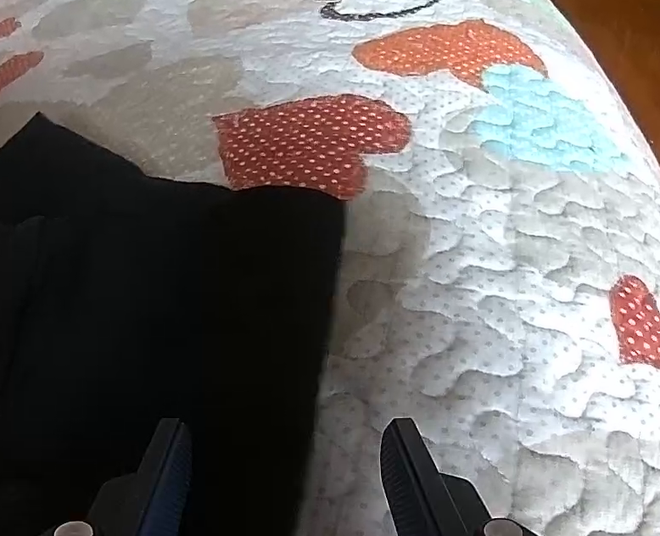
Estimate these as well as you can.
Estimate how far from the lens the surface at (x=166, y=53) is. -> 13 inches
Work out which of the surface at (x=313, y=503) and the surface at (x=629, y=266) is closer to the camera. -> the surface at (x=313, y=503)
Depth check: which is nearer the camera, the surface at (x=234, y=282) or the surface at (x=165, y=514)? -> the surface at (x=165, y=514)
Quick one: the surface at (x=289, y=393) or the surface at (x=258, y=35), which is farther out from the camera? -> the surface at (x=258, y=35)
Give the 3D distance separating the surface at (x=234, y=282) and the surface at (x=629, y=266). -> 6 inches
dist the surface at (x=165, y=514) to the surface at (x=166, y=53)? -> 13 inches
